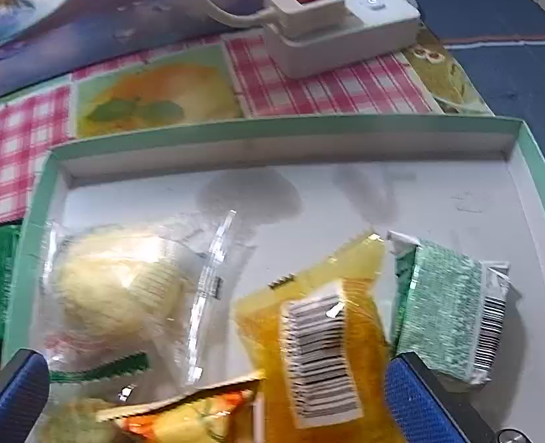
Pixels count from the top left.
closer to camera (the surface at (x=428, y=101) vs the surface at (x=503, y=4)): surface at (x=428, y=101)
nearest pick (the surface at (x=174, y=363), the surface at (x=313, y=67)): surface at (x=174, y=363)
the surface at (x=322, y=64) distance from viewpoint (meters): 0.265
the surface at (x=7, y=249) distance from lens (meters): 0.186
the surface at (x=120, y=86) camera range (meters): 0.271
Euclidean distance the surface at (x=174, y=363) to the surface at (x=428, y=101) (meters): 0.232
